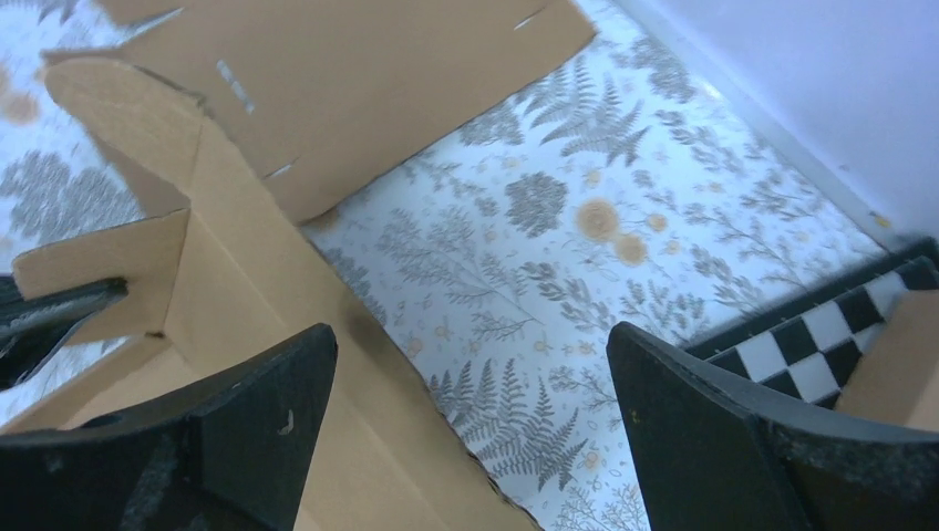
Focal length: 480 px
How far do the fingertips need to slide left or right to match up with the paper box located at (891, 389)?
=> Right: 13.3 inches.
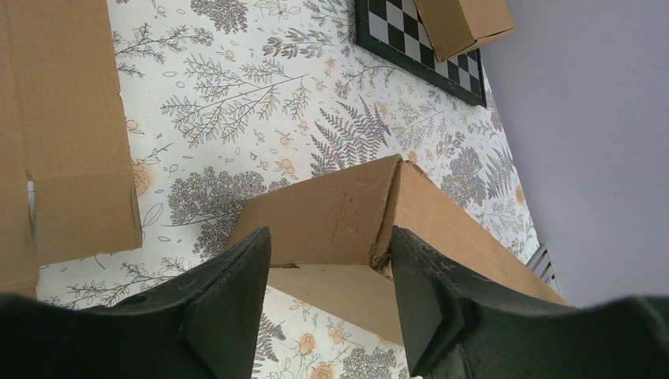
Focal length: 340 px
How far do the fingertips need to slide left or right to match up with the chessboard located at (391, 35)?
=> Right: 3.1 inches.
